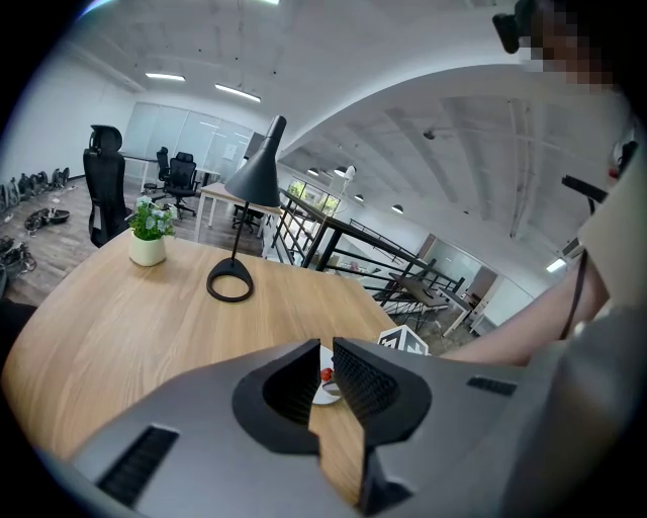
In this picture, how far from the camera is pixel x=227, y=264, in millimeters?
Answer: 478 mm
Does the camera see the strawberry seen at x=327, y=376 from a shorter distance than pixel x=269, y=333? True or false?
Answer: True
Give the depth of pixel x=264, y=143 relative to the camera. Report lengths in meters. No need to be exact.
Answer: 0.32 m
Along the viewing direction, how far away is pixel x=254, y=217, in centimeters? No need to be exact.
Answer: 324 cm
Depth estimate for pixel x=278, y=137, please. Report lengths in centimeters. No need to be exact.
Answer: 35 cm
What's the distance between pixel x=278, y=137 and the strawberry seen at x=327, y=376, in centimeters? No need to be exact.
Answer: 62 cm
